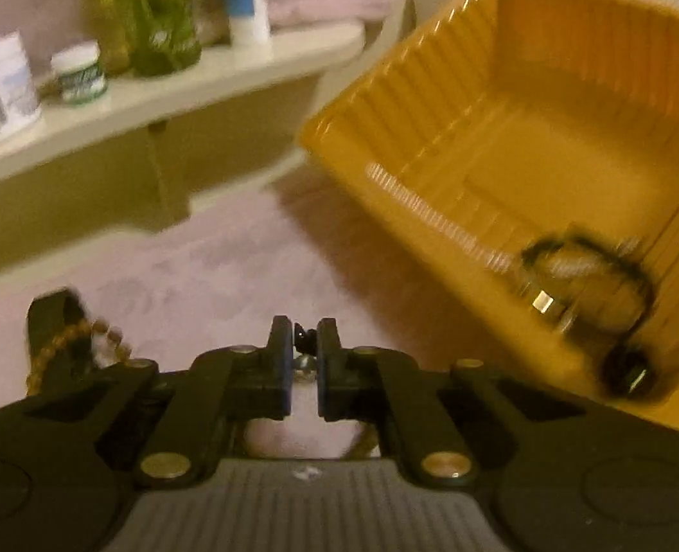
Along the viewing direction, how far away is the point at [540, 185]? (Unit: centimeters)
26.8
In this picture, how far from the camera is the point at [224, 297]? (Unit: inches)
10.0
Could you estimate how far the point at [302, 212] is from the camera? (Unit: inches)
12.1
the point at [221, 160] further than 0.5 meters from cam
No
